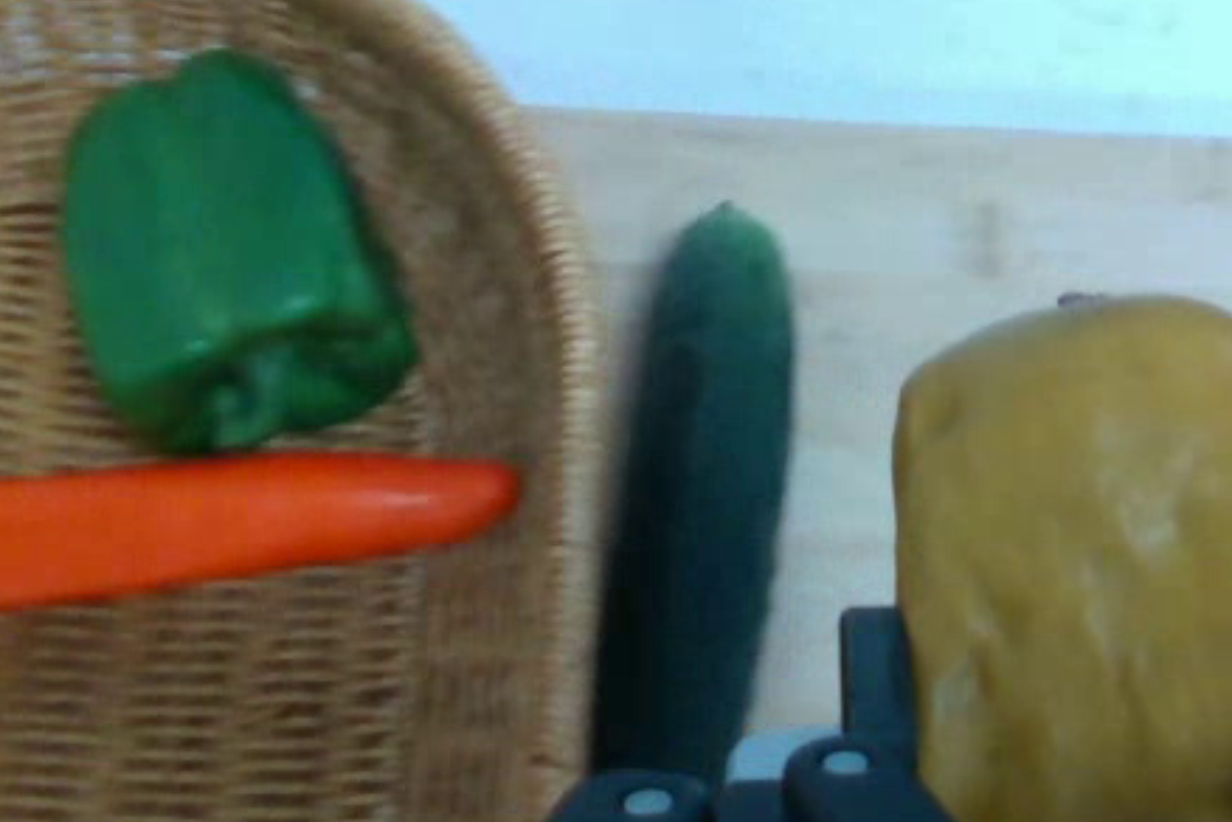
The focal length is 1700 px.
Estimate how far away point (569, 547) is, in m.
0.349
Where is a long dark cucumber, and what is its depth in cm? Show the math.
Pixel: (698, 499)
Edges: (619, 483), (784, 503)
Span in pixels = √((784 − 619)² + (503 − 483)²) = 166 px
Real span ≈ 4.0 cm
Depth = focal length × real span / span in pixels = 1700 × 4.0 / 166 = 41.0 cm
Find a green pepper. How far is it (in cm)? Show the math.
Pixel: (223, 254)
Edges: (170, 74), (279, 438)
Span in pixels = √((279 − 170)² + (438 − 74)²) = 380 px
Real span ≈ 8.6 cm
Depth = focal length × real span / span in pixels = 1700 × 8.6 / 380 = 38.5 cm
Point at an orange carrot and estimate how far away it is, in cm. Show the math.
Pixel: (201, 527)
Edges: (219, 460), (228, 578)
Span in pixels = √((228 − 219)² + (578 − 460)²) = 118 px
Real span ≈ 2.8 cm
Depth = focal length × real span / span in pixels = 1700 × 2.8 / 118 = 40.3 cm
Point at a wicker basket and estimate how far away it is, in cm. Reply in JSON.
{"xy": [358, 753], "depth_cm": 40.5}
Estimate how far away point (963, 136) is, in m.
0.471
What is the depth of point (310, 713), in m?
0.407
